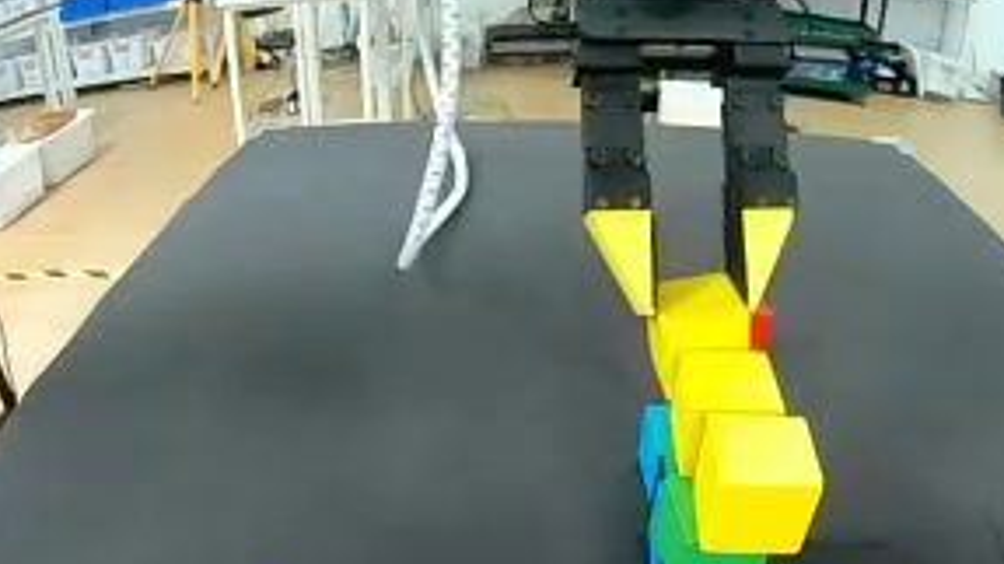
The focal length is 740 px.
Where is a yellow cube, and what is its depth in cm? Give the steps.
Position in the image: (757, 478)
Opposite edges: (757, 550), (763, 417)
Apparent span = sqrt((763 - 757)^2 + (550 - 417)^2) = 133 px
True span ≈ 3.8 cm
Depth = focal length * true span / apparent span = 740 * 3.8 / 133 = 21.1 cm
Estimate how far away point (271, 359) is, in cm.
37.3
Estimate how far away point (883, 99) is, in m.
3.918
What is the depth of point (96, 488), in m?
0.283
